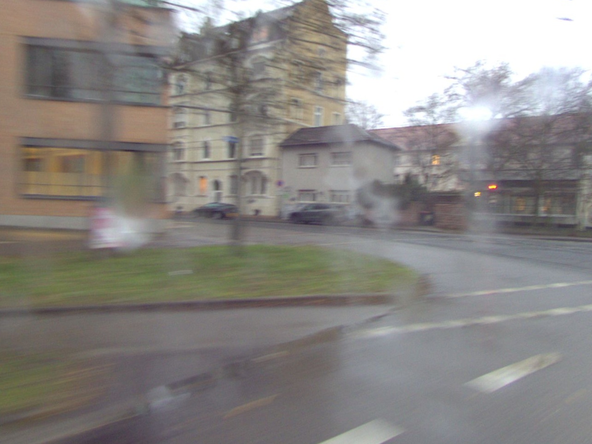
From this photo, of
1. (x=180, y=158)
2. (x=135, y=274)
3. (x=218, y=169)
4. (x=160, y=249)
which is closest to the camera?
(x=135, y=274)

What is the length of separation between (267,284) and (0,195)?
13422 mm

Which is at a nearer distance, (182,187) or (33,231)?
(33,231)

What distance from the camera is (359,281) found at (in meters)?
8.34

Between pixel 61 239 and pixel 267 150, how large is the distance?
2938 centimetres

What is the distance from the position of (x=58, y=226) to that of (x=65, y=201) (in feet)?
3.06

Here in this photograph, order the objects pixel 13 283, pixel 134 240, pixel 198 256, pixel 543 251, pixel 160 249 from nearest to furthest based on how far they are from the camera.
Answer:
pixel 13 283 < pixel 198 256 < pixel 160 249 < pixel 134 240 < pixel 543 251

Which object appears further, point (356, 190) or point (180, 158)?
point (180, 158)

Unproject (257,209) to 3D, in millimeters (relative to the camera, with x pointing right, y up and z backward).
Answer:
(-3734, 1205, -43603)

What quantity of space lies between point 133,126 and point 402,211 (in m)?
23.1

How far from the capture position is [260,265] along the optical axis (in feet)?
30.2

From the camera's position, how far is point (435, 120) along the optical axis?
39.2 meters

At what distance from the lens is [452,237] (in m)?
22.4

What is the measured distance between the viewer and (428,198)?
1454 inches

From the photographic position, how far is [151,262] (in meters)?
9.68

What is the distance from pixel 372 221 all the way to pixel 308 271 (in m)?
27.8

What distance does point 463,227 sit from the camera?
103 feet

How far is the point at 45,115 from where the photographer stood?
1618 centimetres

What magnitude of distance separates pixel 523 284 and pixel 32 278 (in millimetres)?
9181

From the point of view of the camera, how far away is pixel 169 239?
1480cm

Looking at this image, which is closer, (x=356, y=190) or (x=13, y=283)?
(x=13, y=283)

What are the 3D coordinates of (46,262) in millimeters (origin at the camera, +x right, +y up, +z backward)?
(-5036, -796, -9012)

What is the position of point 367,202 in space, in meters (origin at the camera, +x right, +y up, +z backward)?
(5.65, 1.49, -36.39)
